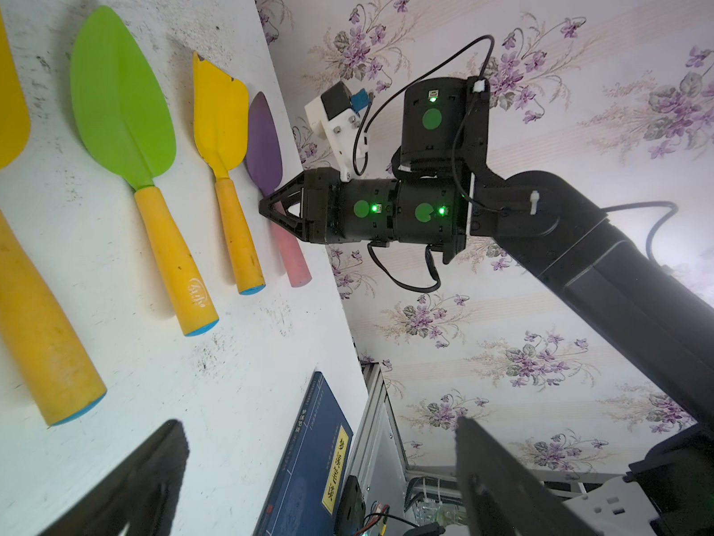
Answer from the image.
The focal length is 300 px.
The distance between the lens and the spot at (664, 180) is 45.1 cm.
The distance between the lens and the spot at (682, 313) is 22.6 cm.
The distance between the lens and the spot at (168, 454) is 8.0 cm.
The distance between the lens and the spot at (503, 400) is 63.1 cm.
The distance between the lens and the spot at (295, 449) is 32.5 cm.
